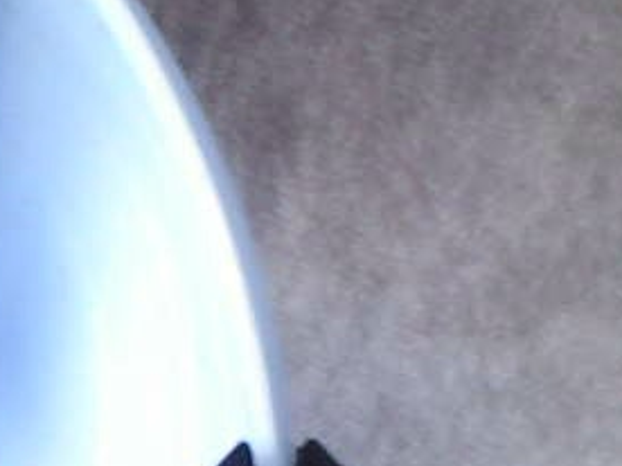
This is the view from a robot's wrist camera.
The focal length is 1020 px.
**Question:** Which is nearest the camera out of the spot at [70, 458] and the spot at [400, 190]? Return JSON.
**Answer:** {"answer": "spot at [70, 458]"}

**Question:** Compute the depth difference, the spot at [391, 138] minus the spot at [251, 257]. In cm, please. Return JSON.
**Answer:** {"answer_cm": 12.6}

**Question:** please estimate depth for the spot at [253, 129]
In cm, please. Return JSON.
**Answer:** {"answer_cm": 25.2}

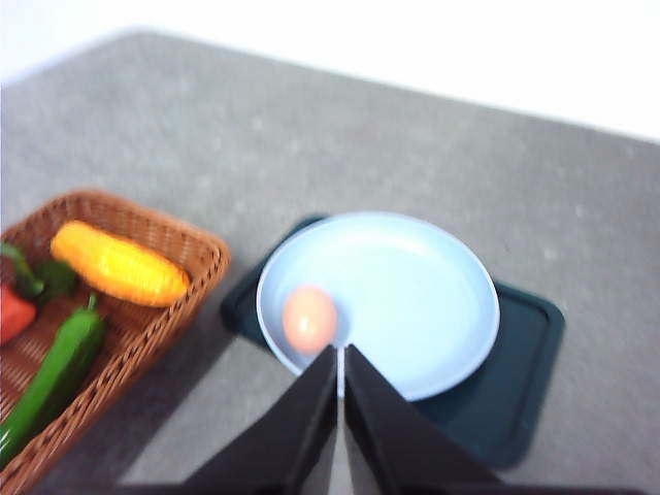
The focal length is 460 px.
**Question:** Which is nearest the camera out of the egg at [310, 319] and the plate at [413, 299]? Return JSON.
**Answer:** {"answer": "egg"}

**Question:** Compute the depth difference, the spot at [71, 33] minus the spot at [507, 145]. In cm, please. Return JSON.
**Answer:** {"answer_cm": 29.1}

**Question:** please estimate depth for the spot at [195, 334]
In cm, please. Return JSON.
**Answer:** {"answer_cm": 39.9}

